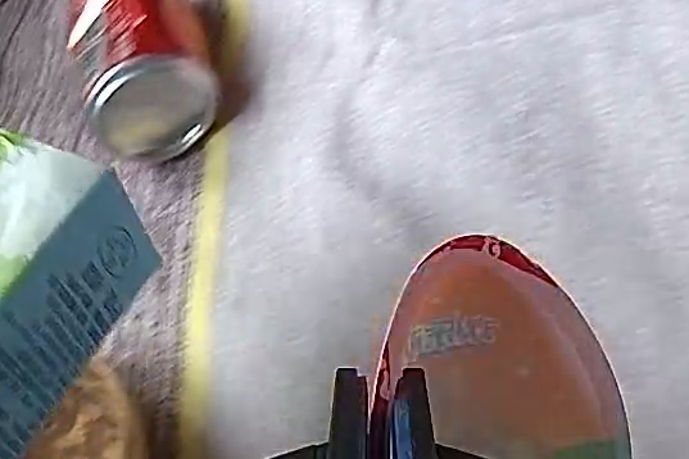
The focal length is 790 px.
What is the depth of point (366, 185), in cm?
28.3
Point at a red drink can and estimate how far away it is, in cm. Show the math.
Location: (136, 40)
Edge pixels: (82, 72), (205, 38)
Size in pixels = √((205 − 82)² + (72 − 38)²) = 128 px
Physical size ≈ 5.3 cm
Distance from the camera = focal length × physical size ÷ size in pixels = 790 × 5.3 ÷ 128 = 32.7 cm
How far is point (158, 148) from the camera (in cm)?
32.1
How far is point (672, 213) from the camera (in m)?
0.233
